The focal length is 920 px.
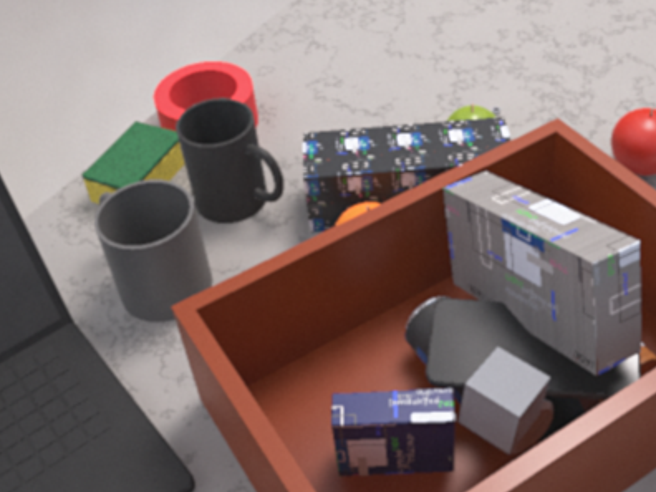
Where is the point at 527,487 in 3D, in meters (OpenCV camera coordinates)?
(0.126, 0.152, 0.590)

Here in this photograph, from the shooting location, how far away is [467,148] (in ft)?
2.858

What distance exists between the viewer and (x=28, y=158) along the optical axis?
2404 mm

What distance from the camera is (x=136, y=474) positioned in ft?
2.409

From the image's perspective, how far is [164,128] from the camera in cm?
101.4

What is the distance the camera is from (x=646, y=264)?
776 millimetres

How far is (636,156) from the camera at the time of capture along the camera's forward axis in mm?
892

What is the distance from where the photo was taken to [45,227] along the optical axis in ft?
3.135

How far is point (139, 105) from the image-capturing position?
2.524 m

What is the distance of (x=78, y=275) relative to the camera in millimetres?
904
